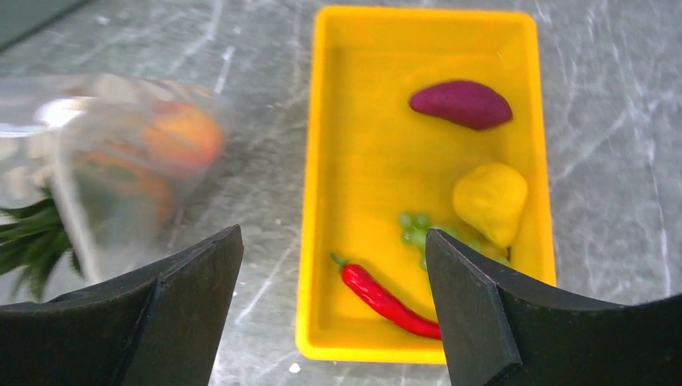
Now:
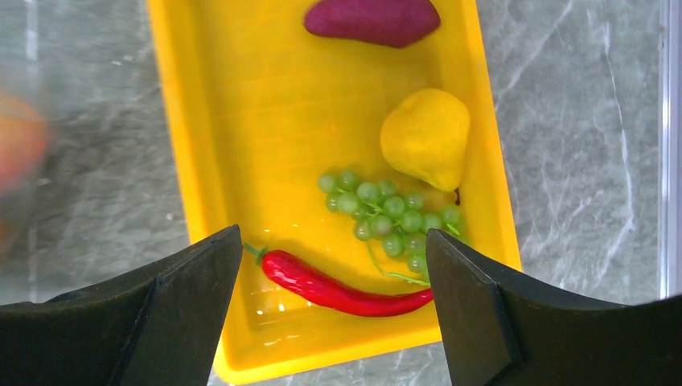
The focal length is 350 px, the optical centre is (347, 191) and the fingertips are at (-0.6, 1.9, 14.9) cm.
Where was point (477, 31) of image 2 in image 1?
[541, 128]
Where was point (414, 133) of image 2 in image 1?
[482, 192]
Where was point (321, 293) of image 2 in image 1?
[385, 305]
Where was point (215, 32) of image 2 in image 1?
[343, 97]
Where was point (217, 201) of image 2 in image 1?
[320, 217]
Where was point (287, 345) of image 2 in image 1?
[350, 338]
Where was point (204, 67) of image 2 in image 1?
[331, 119]
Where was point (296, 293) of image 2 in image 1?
[365, 301]
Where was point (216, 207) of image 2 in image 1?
[319, 221]
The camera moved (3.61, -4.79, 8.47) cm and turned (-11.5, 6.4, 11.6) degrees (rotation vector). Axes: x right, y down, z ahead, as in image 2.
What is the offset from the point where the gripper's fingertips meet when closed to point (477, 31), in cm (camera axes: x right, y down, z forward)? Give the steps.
Same point in image 1: (541, 128)
Lens distortion: small
Corrected for the turn = (541, 128) rotated by (11.5, -6.4, -11.6) degrees = (480, 22)
Disparity in y = 22 - 31 = -9 px, too small to triangulate
Estimated depth ~ 27.2 cm
Right of the camera = (x - centre x) * depth / focal length = (477 - 347) * 27.2 / 350 = 10.1 cm
Down from the camera = (y - centre y) * depth / focal length = (31 - 191) * 27.2 / 350 = -12.4 cm
Offset = (right, down, depth) - fingertips = (10.1, -12.4, 27.2) - (-0.6, 1.9, 14.9) = (10.7, -14.3, 12.3) cm
Would closing now pinch that exact spot? no
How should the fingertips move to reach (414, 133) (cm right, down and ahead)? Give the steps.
Same point in image 1: (482, 192)
Lens distortion: small
Corrected for the turn = (482, 192) rotated by (11.5, -6.4, -11.6) degrees = (432, 99)
Disparity in y = 99 - 133 = -34 px
Pixels from centre = 99 - 191 = -92 px
Depth = (focal length * move down - pixels from centre * move ahead) / disparity = (350 * (-4.79) - (-92) * 8.47) / (-34) = (-1676.5 - (-779.24)) / (-34) = -897.26 / (-34) = 26.4 cm
Right of the camera = (x - centre x) * depth / focal length = (414 - 347) * 26.4 / 350 = 5.1 cm
Down from the camera = (y - centre y) * depth / focal length = (133 - 191) * 26.4 / 350 = -4.4 cm
Offset = (right, down, depth) - fingertips = (5.1, -4.4, 26.4) - (-0.6, 1.9, 14.9) = (5.7, -6.3, 11.5) cm
Would closing now pinch that exact spot? no
